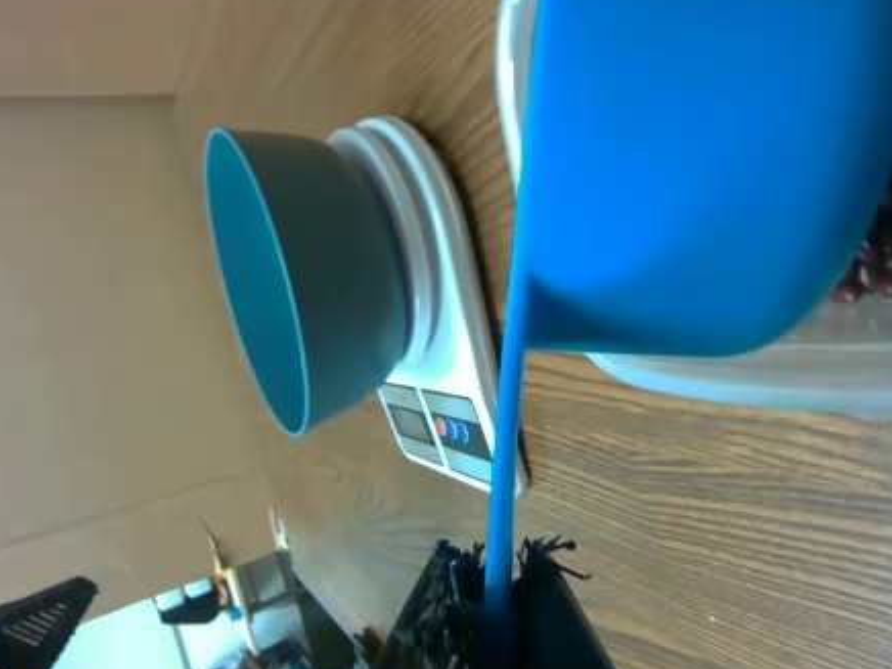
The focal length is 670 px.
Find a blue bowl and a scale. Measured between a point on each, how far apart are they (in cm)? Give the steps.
Blue bowl: at (305, 244), depth: about 29.1 cm
Scale: at (438, 391), depth: about 38.6 cm
Offset in the image plane: about 8.6 cm
Depth offset = 38.6 - 29.1 = 9.5 cm
Total distance = sqrt(offset in the image plane^2 + depth offset^2) = sqrt(8.6^2 + 9.5^2) = 12.8 cm
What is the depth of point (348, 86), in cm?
44.3
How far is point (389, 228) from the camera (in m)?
0.33
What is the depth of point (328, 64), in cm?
46.5
